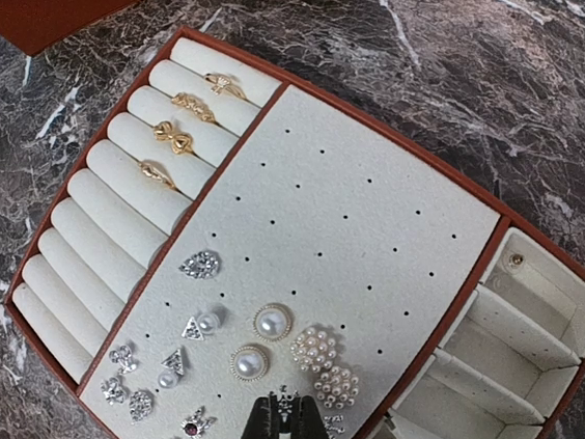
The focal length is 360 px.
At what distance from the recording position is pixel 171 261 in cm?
11.7

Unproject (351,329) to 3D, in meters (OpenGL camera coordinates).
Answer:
(0.018, -0.034, -0.105)

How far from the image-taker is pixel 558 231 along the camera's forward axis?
121mm

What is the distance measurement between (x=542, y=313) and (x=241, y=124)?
0.139m

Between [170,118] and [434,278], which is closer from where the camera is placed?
[434,278]

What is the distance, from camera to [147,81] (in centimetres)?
13.9

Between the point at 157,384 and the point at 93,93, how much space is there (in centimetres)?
15.3

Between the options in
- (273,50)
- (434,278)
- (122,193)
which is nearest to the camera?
(434,278)

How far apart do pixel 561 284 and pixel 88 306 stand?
0.183 meters

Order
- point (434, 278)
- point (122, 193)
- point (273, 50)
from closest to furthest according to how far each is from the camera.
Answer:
point (434, 278) < point (122, 193) < point (273, 50)

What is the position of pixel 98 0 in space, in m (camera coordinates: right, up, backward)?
(-0.116, 0.133, -0.164)

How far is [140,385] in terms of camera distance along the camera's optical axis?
11.0 cm

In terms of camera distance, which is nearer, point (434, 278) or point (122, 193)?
point (434, 278)

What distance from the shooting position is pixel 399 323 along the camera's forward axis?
0.103 m

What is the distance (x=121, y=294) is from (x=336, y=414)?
0.283ft

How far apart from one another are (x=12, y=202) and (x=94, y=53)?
0.330 feet

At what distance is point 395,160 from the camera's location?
0.373ft

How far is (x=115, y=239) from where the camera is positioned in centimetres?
12.3

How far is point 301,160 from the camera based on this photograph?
0.118 meters

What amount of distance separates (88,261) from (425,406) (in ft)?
0.466

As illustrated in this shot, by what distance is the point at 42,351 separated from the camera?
0.120 meters

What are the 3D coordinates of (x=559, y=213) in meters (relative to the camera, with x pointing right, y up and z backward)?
(0.114, 0.004, -0.123)
